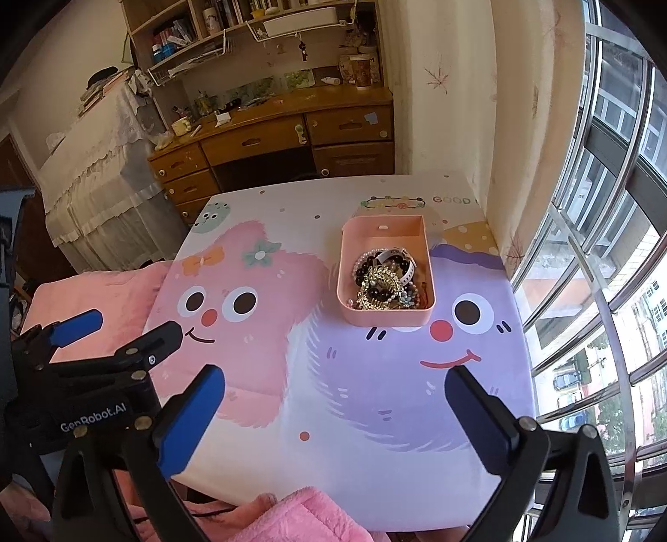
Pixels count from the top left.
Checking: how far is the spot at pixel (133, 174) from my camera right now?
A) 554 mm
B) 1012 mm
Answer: B) 1012 mm
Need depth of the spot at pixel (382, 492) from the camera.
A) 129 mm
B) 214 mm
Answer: B) 214 mm
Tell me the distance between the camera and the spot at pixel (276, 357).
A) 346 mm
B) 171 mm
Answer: A) 346 mm
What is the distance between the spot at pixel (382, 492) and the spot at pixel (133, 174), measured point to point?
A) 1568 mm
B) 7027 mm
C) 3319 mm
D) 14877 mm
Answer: A) 1568 mm
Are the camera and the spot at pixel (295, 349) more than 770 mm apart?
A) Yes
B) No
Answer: B) No
